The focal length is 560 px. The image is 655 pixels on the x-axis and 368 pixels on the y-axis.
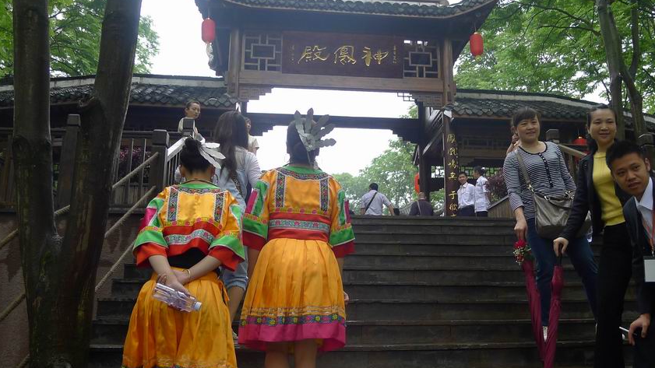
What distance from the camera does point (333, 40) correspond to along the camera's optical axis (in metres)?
11.6

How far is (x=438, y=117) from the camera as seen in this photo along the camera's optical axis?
40.7 feet

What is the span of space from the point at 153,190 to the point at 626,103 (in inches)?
678

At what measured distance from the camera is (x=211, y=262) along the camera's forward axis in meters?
2.72

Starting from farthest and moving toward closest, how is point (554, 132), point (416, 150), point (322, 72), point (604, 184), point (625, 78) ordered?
point (416, 150), point (322, 72), point (625, 78), point (554, 132), point (604, 184)

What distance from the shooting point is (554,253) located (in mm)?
3830

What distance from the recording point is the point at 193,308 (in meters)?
2.59

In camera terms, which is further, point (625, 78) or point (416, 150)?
point (416, 150)

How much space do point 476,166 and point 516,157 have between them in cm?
883

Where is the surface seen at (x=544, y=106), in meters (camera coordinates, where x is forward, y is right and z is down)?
(12.93, 5.11, -1.83)

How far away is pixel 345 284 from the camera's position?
5070 mm

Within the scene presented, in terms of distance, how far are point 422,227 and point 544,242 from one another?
379 cm

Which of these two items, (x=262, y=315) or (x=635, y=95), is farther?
(x=635, y=95)

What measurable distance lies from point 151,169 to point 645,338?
4.64m

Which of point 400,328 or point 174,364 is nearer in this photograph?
point 174,364

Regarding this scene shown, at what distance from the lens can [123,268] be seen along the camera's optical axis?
607 cm

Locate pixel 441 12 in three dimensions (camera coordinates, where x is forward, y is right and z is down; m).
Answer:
(11.25, 2.30, -3.47)

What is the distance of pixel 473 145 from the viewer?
501 inches

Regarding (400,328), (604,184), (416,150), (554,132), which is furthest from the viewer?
(416,150)

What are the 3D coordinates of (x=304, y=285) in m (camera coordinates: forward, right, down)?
(2.90, -0.12, 0.52)

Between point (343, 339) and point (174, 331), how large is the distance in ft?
2.79

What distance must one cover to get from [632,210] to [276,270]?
1.87 metres

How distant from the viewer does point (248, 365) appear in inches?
149
